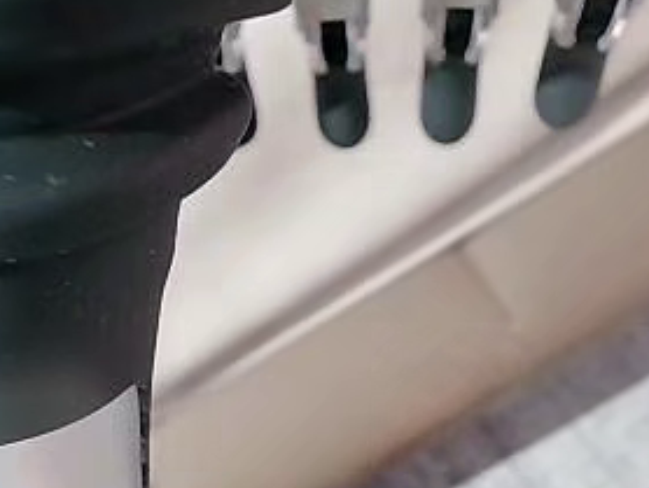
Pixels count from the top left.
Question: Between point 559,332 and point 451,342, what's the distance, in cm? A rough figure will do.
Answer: 6

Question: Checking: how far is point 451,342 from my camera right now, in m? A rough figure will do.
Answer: 0.38

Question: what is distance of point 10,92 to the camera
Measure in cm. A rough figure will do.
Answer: 5

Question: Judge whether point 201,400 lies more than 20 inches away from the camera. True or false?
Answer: False.

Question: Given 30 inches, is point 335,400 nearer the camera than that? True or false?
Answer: True.

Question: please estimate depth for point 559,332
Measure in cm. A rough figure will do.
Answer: 39

